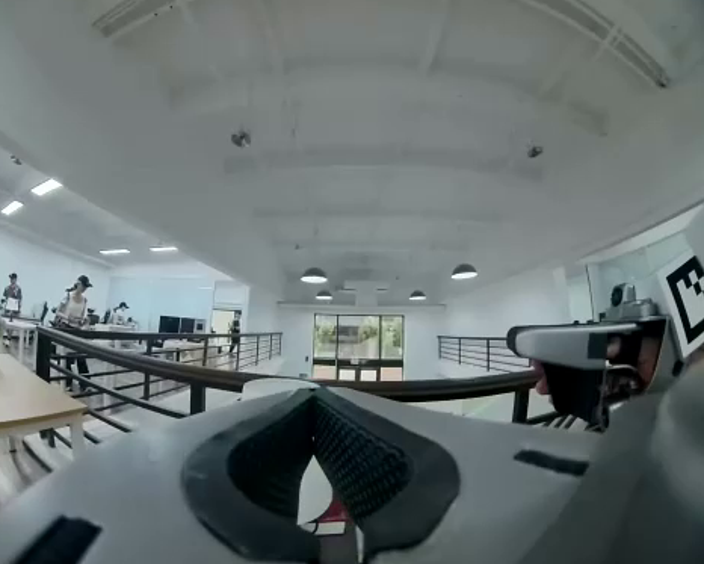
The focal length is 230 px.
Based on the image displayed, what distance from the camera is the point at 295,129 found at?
264.7 cm

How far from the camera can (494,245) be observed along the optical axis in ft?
19.317

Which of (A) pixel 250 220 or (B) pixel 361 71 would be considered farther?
(A) pixel 250 220

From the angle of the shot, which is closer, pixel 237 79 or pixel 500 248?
pixel 237 79

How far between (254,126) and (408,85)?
1974 mm

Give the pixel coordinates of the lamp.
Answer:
(310, 490)

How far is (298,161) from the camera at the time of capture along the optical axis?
328.7cm

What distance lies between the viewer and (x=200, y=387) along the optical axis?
809 mm

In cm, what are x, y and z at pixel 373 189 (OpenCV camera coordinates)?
(43.4, -168.1, 405.3)

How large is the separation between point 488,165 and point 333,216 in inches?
119.30

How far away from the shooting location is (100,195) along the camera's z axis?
4.223ft

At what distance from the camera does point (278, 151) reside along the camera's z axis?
303.1cm

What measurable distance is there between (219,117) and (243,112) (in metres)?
0.332

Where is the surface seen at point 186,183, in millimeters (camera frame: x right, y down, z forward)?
(-2254, -1400, 2497)

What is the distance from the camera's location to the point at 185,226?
8.681ft

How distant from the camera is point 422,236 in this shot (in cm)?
569.9

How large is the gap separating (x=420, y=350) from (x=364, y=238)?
471.0cm

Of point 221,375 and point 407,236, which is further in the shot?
point 407,236
